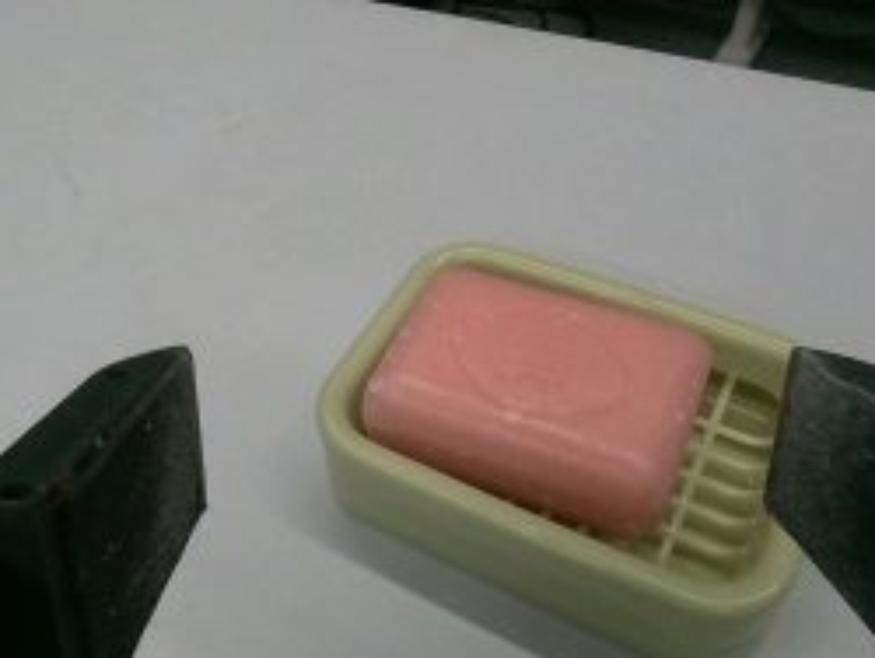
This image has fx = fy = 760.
Q: Suppose the fingers open to 5 cm. Is the pink soap bar seen at (x=533, y=386) too wide to slip between them?
A. Yes
B. No
A: A
Q: Which direction on screen, down or up, brings the pink soap bar seen at (x=533, y=386) to the green soap dish seen at (x=677, y=593)?
A. up
B. down
A: B
Q: If the robot picked up the pink soap bar seen at (x=533, y=386), would it need to carry it left or right to reach the green soap dish seen at (x=677, y=593)?
A. left
B. right
A: B
